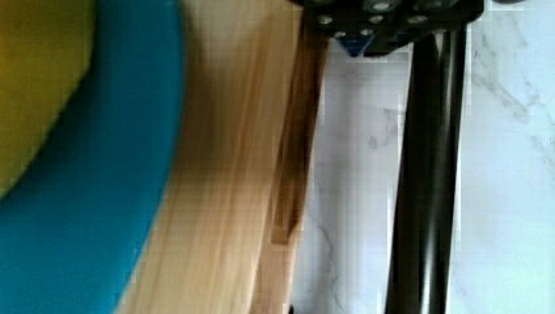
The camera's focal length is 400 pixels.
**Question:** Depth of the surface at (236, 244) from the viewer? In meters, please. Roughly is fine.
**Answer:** 0.10

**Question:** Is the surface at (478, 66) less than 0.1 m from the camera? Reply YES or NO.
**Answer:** NO

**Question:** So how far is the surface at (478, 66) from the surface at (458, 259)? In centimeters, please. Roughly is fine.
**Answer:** 11

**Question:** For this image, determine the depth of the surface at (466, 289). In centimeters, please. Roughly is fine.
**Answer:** 21

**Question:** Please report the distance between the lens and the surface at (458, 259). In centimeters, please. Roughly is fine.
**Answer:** 21

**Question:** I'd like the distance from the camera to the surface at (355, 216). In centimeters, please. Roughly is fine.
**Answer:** 22

